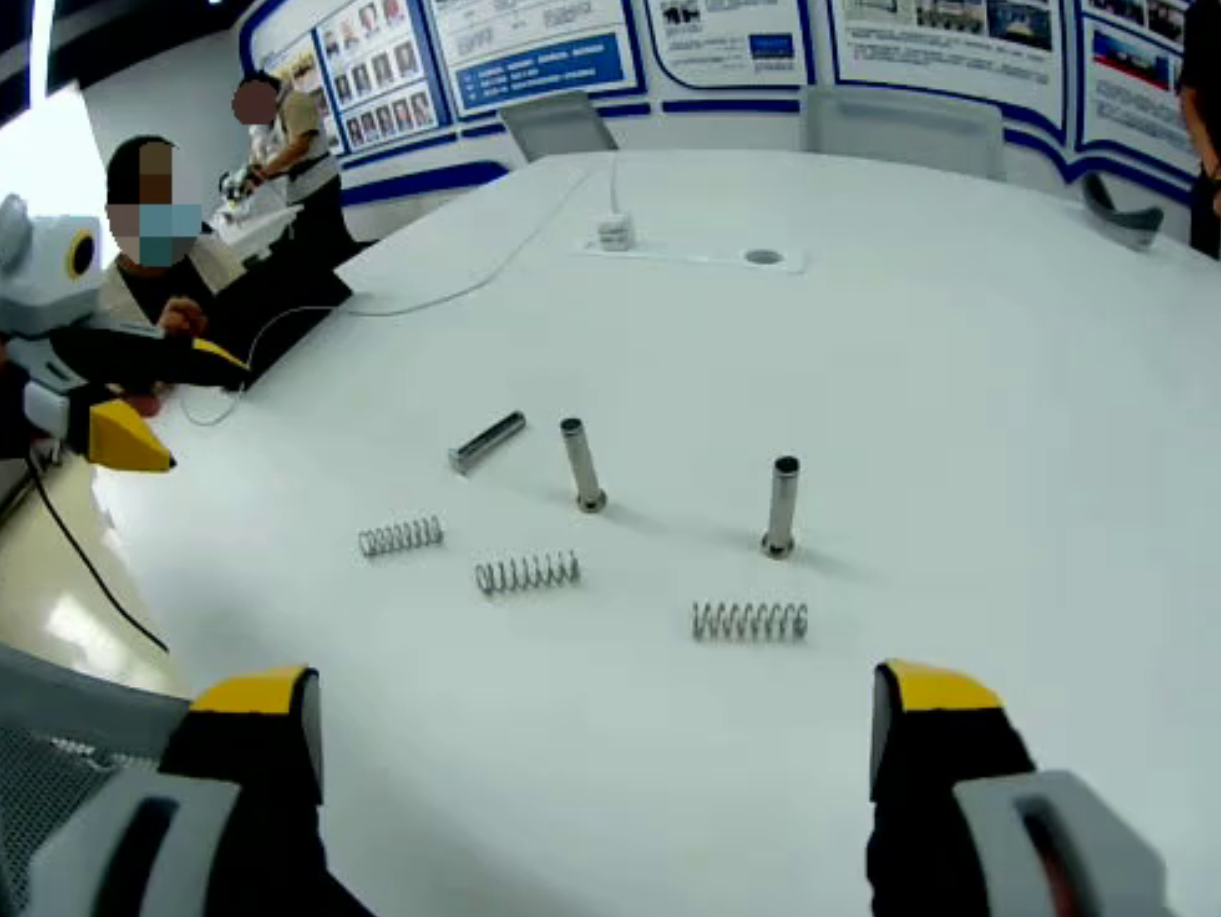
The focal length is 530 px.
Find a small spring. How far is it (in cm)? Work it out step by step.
Pixel: (524, 571)
Edge pixels: (477, 578), (579, 566)
Size in pixels = √((579 − 477)² + (578 − 566)²) = 103 px
Real size ≈ 5.3 cm
Distance = focal length × real size ÷ size in pixels = 530 × 5.3 ÷ 103 = 27.3 cm
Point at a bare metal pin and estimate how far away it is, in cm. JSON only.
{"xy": [591, 497], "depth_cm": 28.6}
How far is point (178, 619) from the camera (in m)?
0.263
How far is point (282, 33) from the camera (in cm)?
253.2
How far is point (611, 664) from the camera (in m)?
0.216
